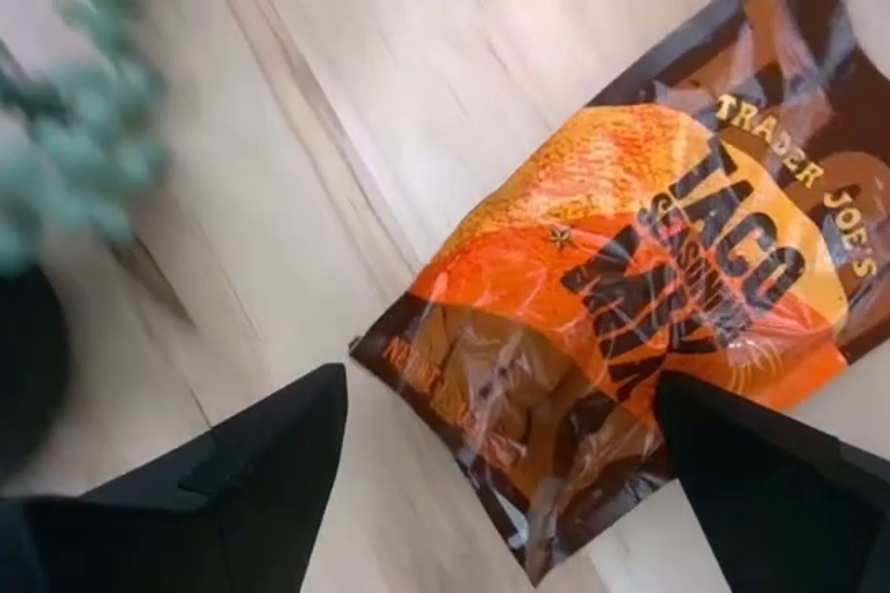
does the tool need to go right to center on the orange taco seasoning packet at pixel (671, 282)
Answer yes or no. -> yes
